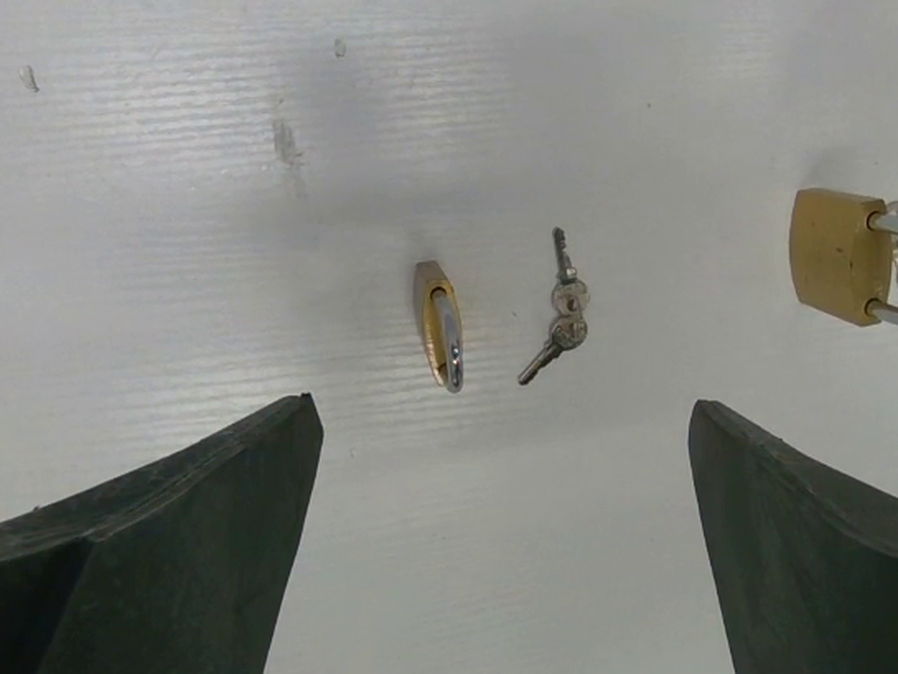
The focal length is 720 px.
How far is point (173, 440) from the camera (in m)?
0.255
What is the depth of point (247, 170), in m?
0.235
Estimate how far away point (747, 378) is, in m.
0.308
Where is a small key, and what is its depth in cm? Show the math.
Location: (569, 327)
Opposite edges: (519, 380), (581, 318)
Apparent size = √((581 − 519)² + (380 − 318)²) = 88 px
Actual size ≈ 3.4 cm
Distance from the camera = focal length × actual size ÷ apparent size = 720 × 3.4 ÷ 88 = 27.8 cm
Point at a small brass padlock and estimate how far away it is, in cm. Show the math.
Location: (846, 224)
Opposite edges: (869, 198), (869, 325)
Apparent size = 325 − 198 = 127 px
Actual size ≈ 4.7 cm
Distance from the camera = focal length × actual size ÷ apparent size = 720 × 4.7 ÷ 127 = 26.6 cm
